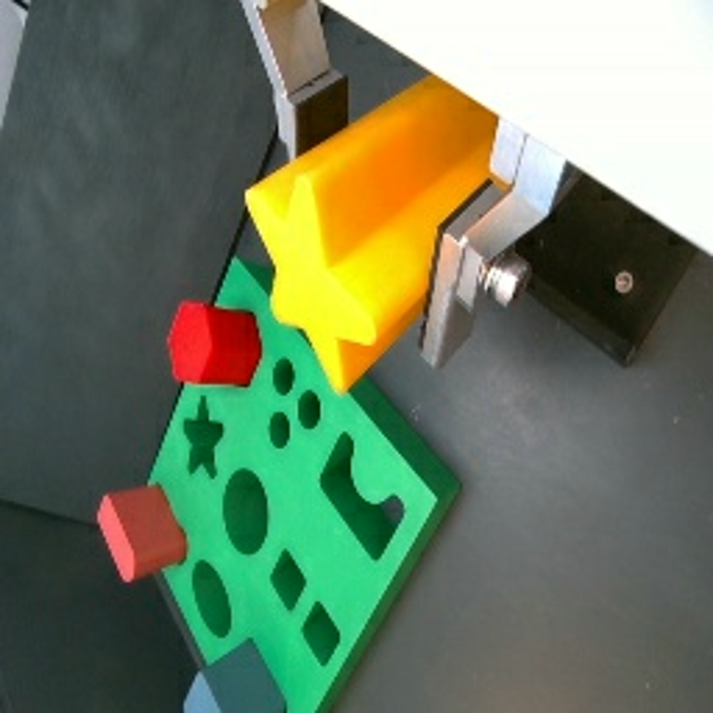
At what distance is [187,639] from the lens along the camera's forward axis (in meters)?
0.471

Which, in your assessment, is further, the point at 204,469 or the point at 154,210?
the point at 154,210

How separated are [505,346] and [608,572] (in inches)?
4.81

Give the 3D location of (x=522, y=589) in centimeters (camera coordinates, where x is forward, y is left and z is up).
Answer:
(29.1, -11.7, -11.6)

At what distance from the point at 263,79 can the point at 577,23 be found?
1.273ft

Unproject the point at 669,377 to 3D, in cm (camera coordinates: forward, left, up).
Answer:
(25.2, -18.8, -0.8)

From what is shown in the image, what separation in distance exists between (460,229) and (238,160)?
0.354 metres

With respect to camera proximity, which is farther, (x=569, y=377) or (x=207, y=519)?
(x=207, y=519)

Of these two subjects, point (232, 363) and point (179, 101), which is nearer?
point (232, 363)

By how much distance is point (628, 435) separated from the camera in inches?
10.33

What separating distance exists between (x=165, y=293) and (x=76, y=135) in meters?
0.129

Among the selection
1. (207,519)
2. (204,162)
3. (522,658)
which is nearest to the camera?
(522,658)

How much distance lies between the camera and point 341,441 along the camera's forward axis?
0.319m

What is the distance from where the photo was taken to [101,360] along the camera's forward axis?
1.484ft

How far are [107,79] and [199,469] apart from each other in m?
0.270

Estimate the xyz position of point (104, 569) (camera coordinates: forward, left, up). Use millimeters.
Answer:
(484, 273, -177)

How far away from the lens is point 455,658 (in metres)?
0.313

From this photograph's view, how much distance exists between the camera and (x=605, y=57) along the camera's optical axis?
60 millimetres

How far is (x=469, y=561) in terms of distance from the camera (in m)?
0.311

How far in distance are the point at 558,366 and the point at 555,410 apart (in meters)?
0.022

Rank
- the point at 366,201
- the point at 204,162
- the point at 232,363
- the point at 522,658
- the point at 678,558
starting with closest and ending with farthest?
1. the point at 366,201
2. the point at 678,558
3. the point at 522,658
4. the point at 232,363
5. the point at 204,162

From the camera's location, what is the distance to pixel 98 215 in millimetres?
410

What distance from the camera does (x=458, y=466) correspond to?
0.317 metres
